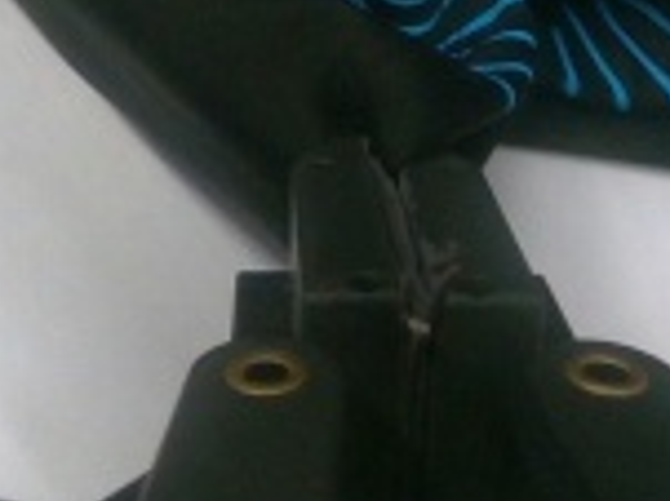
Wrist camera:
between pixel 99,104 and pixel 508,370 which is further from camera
pixel 99,104
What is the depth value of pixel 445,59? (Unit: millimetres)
roughly 169 millimetres
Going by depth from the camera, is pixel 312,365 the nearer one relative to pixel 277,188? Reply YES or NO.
YES
